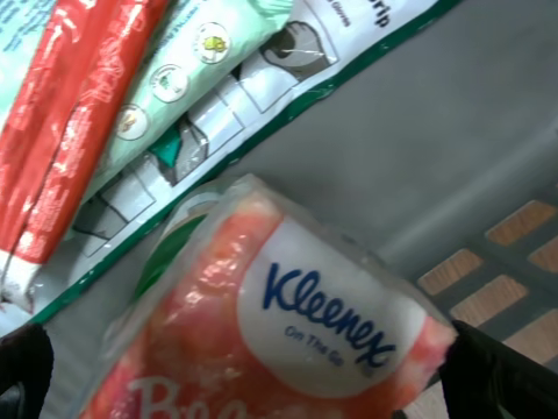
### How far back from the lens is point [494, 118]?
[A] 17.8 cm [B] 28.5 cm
[A] 17.8 cm

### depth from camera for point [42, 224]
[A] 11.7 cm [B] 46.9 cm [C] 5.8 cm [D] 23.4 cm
[A] 11.7 cm

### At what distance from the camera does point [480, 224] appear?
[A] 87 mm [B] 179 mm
[B] 179 mm

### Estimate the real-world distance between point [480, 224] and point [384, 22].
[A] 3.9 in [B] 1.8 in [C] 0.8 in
[A] 3.9 in

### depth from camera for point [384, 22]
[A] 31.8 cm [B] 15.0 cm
[B] 15.0 cm

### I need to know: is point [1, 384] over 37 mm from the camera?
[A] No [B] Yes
[B] Yes

